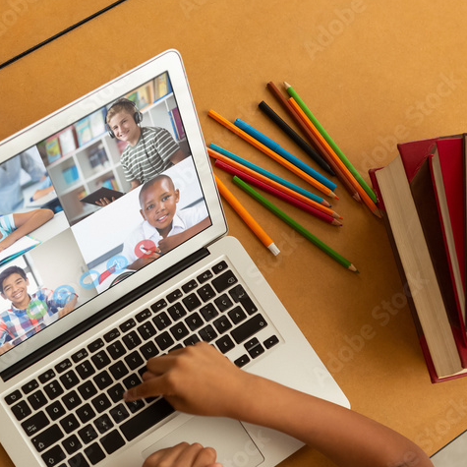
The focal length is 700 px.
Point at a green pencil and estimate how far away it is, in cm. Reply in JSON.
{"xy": [294, 224], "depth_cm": 76.0}
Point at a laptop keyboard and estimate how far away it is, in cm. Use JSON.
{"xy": [118, 365], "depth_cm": 69.7}
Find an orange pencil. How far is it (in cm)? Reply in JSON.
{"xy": [270, 153], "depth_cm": 77.8}
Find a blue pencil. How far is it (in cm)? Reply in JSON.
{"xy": [268, 174], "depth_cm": 77.1}
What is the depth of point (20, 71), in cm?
76.8
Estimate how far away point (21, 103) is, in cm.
76.4
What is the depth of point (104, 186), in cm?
61.6
